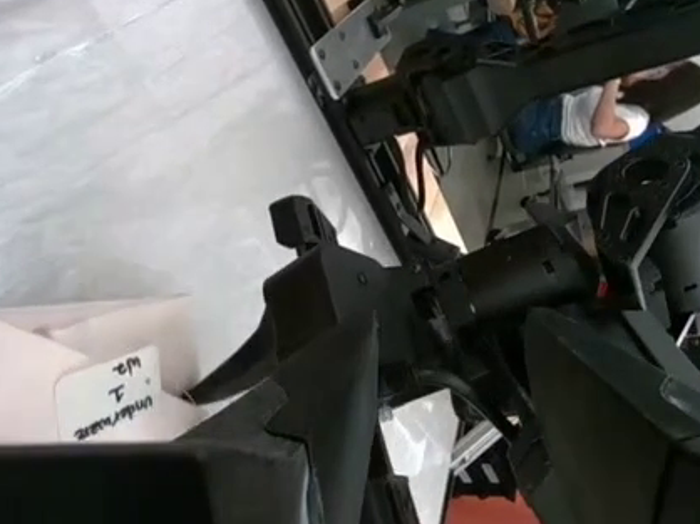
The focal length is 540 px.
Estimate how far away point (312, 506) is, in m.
0.059
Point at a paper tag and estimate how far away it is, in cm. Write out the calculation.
Position in the image: (108, 392)
Edge pixels: (99, 364), (120, 426)
Size in the image = √((120 - 99)² + (426 - 364)²) = 65 px
Actual size ≈ 3.3 cm
Distance = focal length × actual size / size in the image = 540 × 3.3 / 65 = 27.4 cm
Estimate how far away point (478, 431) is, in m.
0.643
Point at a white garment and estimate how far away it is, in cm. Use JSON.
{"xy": [573, 119], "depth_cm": 223.1}
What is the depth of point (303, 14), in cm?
48.4
